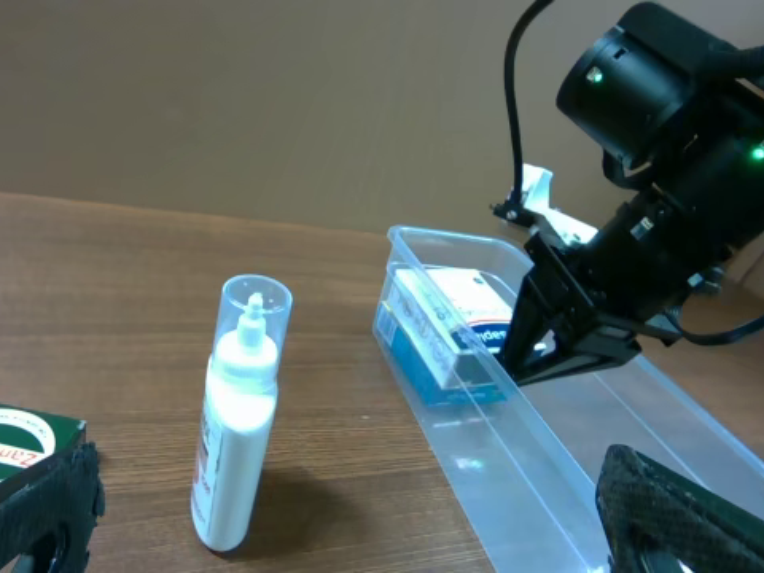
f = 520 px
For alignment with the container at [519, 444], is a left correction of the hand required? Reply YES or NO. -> NO
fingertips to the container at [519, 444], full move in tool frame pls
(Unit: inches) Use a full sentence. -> Shift 3.5 inches to the right, 4.8 inches down and 5.4 inches forward.
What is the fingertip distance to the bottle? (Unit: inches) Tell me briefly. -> Roughly 5.1 inches.
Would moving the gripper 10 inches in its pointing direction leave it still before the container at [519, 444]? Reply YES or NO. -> NO
